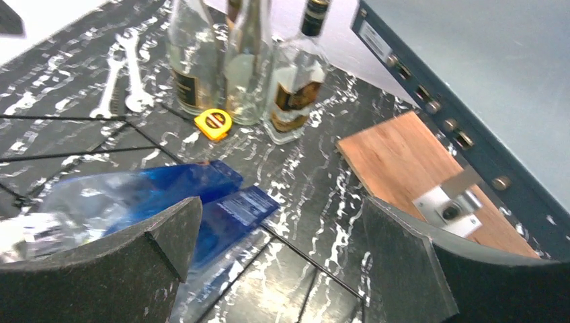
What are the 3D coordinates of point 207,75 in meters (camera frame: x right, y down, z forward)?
(-0.130, -0.148, 0.483)

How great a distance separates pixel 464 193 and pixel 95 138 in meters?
0.641

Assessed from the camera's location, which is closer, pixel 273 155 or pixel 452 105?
pixel 452 105

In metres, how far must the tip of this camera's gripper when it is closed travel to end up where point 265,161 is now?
0.398

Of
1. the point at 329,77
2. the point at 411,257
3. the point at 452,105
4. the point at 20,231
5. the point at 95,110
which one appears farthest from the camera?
the point at 329,77

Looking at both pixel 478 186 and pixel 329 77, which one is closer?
pixel 478 186

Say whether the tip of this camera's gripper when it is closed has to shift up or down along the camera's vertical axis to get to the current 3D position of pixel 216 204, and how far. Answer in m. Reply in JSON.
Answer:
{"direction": "down", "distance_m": 0.027}

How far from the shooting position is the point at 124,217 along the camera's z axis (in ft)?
0.762

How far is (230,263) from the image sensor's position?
445 mm

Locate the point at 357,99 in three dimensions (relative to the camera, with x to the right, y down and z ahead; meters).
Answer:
(0.166, -0.148, 0.668)

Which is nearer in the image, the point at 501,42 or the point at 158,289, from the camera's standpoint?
the point at 158,289

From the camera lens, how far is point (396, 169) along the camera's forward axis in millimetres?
575

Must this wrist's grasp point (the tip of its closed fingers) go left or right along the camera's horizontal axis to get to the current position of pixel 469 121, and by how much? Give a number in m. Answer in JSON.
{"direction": "right", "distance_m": 0.170}

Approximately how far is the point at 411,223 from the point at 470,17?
1.080ft

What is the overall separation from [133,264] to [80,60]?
66.5 centimetres

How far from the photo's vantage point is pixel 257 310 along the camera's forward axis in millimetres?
420

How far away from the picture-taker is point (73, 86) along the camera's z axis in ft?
1.799

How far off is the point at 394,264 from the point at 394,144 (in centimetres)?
53.9

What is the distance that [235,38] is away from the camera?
43.5cm

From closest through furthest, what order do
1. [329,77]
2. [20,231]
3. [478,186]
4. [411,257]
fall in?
1. [411,257]
2. [20,231]
3. [478,186]
4. [329,77]

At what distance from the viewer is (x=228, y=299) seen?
1.381ft

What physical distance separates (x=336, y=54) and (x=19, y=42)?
66.1 centimetres

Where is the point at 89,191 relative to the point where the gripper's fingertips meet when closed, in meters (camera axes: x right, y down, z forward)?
(-0.160, 0.003, 0.088)

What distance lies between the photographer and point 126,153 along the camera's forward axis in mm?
503

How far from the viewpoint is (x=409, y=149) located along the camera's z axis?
606mm

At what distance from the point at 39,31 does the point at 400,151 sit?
78.6 cm

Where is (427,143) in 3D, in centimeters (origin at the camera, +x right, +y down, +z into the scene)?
(30.5, -4.5, 62.4)
